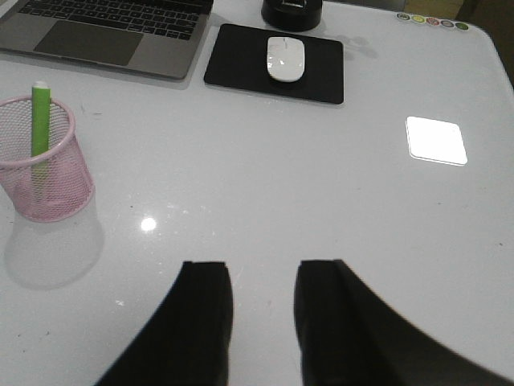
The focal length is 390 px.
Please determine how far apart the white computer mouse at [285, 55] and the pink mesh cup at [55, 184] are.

approximately 37.9 cm

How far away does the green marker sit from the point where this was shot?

approximately 36.8 cm

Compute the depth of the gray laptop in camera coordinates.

approximately 62.1 cm

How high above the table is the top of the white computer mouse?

approximately 2.4 cm

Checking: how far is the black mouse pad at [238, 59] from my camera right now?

approximately 62.2 cm

